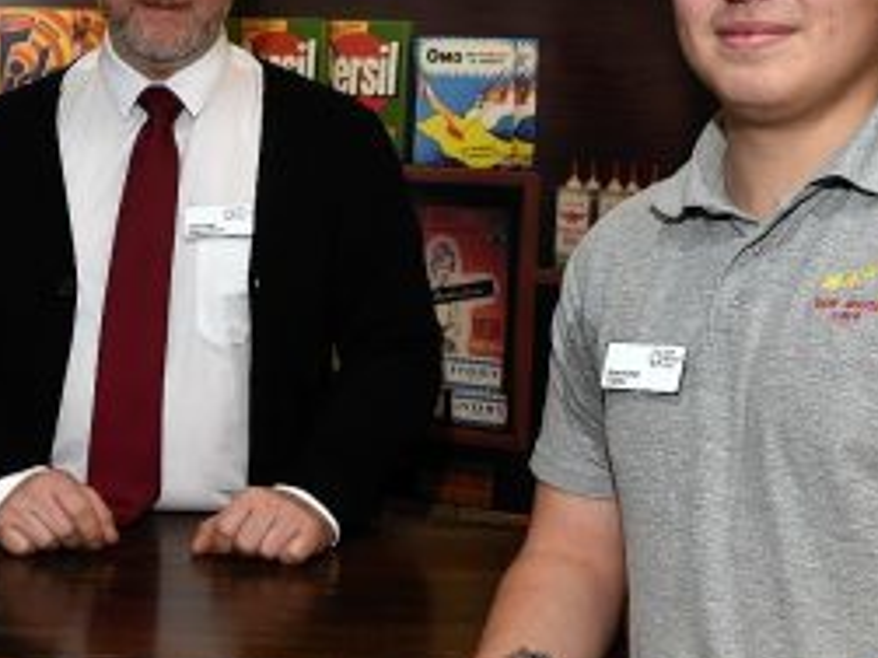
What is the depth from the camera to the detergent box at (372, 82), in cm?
346.9
